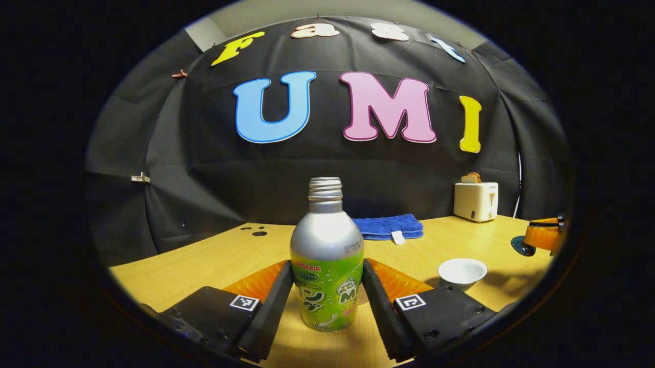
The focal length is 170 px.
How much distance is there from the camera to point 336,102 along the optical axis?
1.569 feet

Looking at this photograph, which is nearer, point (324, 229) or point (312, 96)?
point (324, 229)

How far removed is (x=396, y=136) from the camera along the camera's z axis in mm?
497

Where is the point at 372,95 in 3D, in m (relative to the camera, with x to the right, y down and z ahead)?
(0.158, -0.358, 0.462)

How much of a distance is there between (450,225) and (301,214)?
1.880 feet

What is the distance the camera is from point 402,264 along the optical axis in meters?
0.285

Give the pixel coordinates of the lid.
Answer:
[523, 246]

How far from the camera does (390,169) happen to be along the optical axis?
1.745ft

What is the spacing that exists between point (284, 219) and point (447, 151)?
712 millimetres

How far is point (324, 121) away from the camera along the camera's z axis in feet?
1.621

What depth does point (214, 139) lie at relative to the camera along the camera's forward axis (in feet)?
1.689

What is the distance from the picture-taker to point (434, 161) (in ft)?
1.701

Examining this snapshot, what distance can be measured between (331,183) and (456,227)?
57.8 centimetres

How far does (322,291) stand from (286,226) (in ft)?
1.758

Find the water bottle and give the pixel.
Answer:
(326, 255)

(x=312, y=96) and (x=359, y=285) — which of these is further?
(x=312, y=96)

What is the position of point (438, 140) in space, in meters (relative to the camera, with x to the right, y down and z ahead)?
(0.425, -0.204, 0.494)

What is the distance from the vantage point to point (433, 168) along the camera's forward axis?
0.526 metres

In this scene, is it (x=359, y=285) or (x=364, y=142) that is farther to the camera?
(x=364, y=142)

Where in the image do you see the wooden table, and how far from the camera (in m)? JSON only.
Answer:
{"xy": [204, 266], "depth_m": 0.258}
